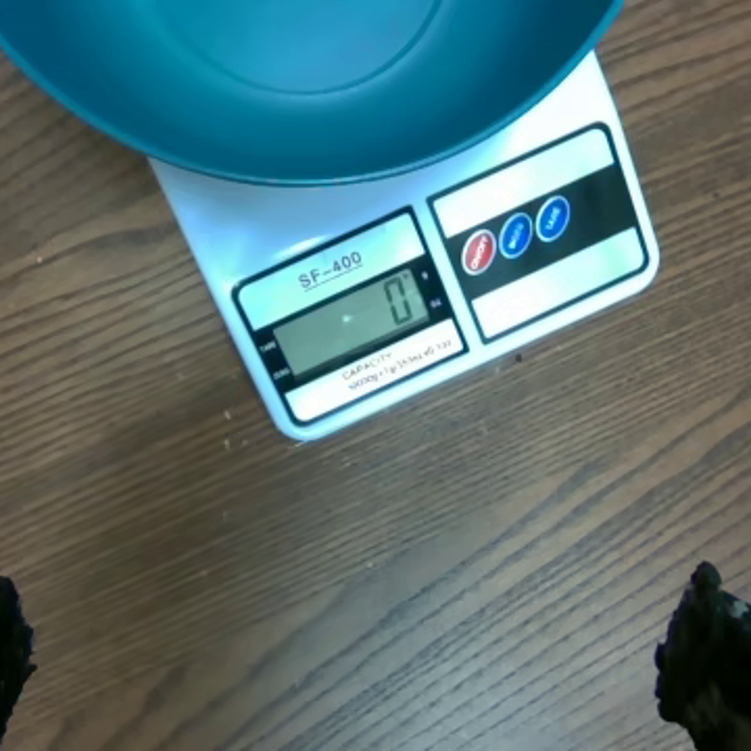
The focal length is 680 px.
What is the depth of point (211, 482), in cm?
25.5
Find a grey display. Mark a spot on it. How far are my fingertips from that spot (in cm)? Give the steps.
Where the fingertips would meet: pixel (352, 617), depth ~ 9.5 cm
Grey display: pixel (378, 311), depth ~ 23.5 cm
Ahead = object depth - fingertip depth = 23.5 - 9.5 = 14.0 cm
Right of the fingertips ~ 0.8 cm
Down from the fingertips ~ -5.6 cm
Distance = sqrt(ahead**2 + right**2 + down**2) = sqrt(14.0**2 + 0.8**2 + (-5.6)**2) = 15.1 cm
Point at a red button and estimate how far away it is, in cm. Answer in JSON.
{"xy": [478, 249], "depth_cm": 23.5}
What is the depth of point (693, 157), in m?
0.26
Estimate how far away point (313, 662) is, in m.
0.27
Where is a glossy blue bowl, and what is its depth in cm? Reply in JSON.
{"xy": [284, 92], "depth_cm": 20.5}
